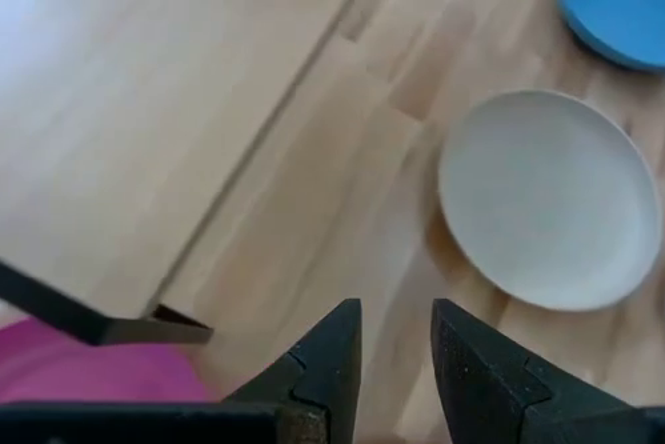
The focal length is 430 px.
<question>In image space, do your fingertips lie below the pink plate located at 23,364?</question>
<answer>No.</answer>
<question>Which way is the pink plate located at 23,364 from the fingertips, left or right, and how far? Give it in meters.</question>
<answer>For the pink plate located at 23,364: 0.240 meters left.</answer>
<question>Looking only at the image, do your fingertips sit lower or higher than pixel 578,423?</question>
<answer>The fingertips are higher in the image.</answer>
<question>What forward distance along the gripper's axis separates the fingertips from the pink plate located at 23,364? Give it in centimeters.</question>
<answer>Roughly 14.6 centimeters.</answer>
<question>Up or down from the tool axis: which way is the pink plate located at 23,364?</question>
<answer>In the gripper's frame, the vertical direction toward the pink plate located at 23,364 is down.</answer>
